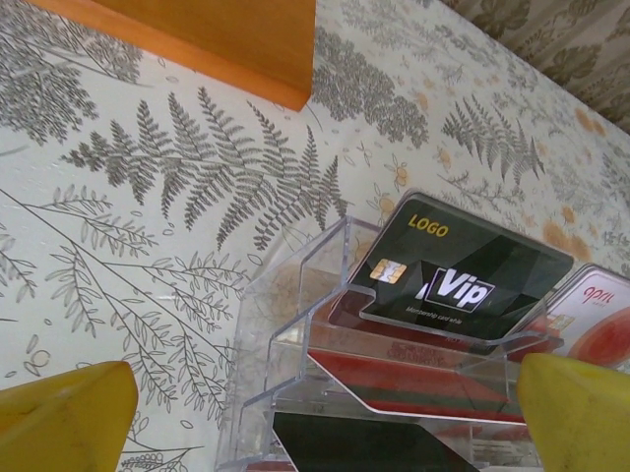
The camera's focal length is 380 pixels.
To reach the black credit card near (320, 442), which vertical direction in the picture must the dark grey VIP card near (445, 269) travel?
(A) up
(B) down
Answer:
B
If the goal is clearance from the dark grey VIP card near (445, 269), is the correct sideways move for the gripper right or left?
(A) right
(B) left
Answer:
B
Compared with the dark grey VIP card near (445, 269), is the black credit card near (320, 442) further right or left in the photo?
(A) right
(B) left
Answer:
B
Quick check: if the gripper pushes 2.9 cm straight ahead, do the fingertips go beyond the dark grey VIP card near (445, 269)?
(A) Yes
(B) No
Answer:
B
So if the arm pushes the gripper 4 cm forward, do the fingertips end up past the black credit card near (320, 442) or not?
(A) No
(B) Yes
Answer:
B
